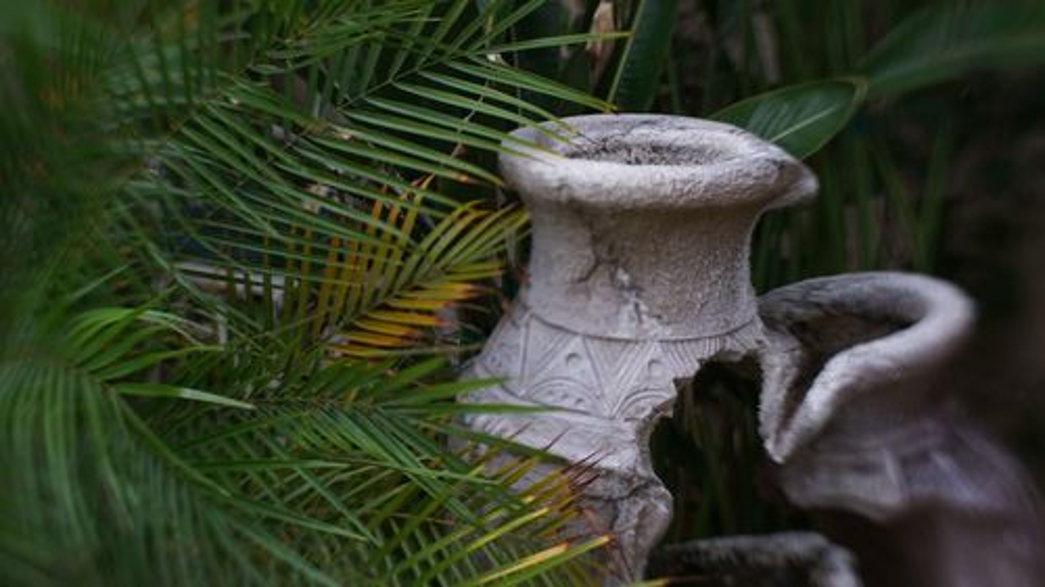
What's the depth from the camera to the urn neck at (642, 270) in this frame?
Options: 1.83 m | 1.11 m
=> 1.83 m
